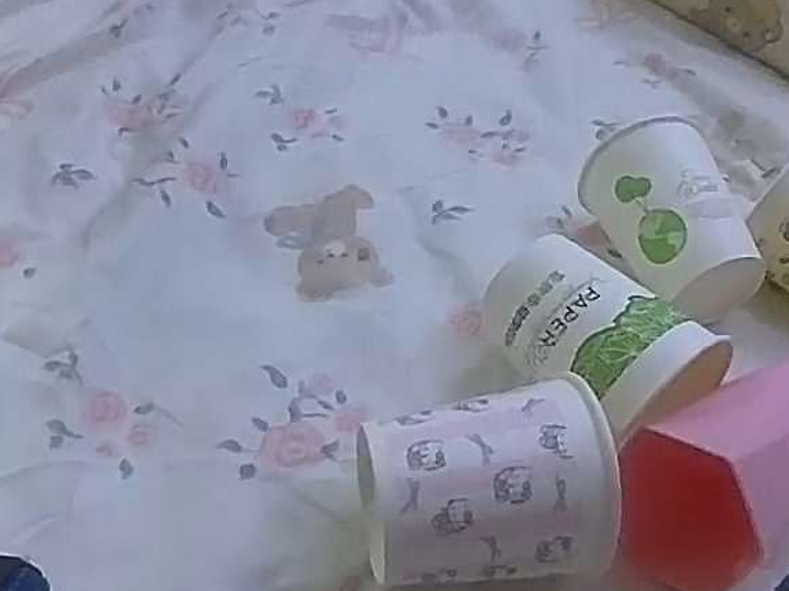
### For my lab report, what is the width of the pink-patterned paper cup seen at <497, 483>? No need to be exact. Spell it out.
eight centimetres

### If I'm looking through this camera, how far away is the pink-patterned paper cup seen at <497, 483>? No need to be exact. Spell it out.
twenty-five centimetres

